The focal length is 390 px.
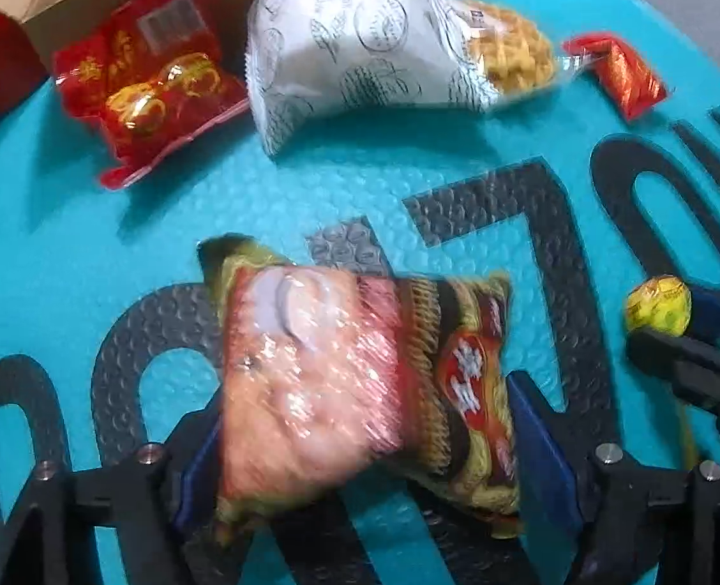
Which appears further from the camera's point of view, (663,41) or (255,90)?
(663,41)

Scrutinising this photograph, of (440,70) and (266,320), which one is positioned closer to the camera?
(266,320)

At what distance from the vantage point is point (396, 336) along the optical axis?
86mm

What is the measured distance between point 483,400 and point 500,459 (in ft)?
0.06

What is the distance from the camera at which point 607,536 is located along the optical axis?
4.6 centimetres

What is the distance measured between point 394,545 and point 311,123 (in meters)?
0.17

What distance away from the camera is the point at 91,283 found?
13.9cm

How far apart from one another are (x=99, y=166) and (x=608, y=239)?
24.6 cm

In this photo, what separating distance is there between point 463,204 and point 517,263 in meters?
0.03

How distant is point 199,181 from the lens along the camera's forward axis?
0.15m

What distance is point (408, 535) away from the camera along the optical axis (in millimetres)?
102

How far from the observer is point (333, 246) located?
14.0 cm

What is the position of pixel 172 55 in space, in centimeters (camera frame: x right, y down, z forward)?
(-9.1, -11.0, 14.6)

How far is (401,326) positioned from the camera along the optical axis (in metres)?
0.09

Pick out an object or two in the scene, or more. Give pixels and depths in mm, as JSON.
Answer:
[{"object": "shiny noodle snack pack", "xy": [357, 380], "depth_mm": 81}, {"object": "yellow lollipop", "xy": [658, 306], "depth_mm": 103}, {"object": "small red packet", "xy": [616, 72], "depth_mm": 155}, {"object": "red snack bag", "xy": [146, 79], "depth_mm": 142}]

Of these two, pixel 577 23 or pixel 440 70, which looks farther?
pixel 577 23

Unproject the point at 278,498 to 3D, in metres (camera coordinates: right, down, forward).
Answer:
(-0.017, 0.043, 0.073)

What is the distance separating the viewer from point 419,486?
0.11m
